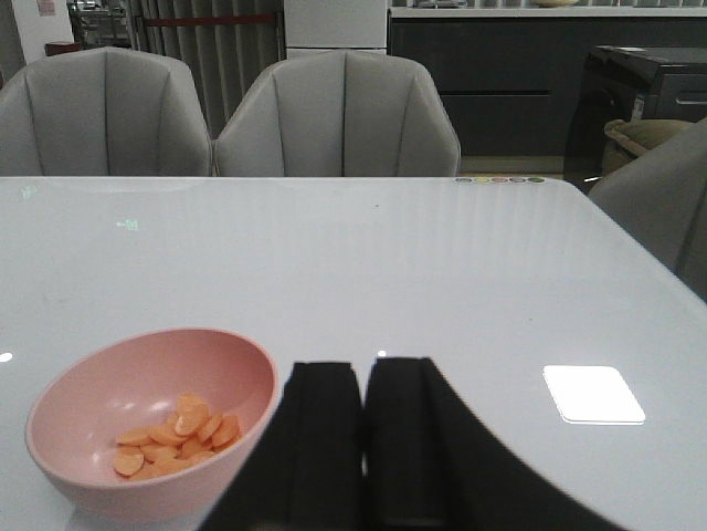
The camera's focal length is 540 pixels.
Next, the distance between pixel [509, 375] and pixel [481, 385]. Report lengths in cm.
2.7
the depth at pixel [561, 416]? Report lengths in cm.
37.5
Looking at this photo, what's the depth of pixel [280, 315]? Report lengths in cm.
49.6
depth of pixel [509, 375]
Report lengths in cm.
41.6
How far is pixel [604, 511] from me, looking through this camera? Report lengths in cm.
30.7
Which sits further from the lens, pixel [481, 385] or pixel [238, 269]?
pixel [238, 269]
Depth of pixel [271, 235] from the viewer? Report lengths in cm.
66.5
